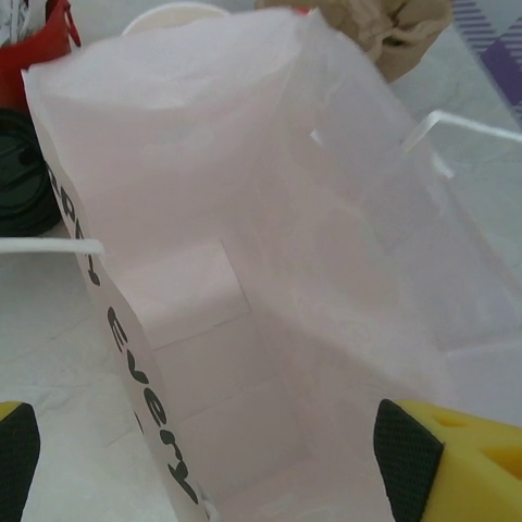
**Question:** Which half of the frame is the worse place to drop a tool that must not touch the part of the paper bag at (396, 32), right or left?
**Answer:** Right

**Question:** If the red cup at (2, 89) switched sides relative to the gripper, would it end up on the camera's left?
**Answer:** No

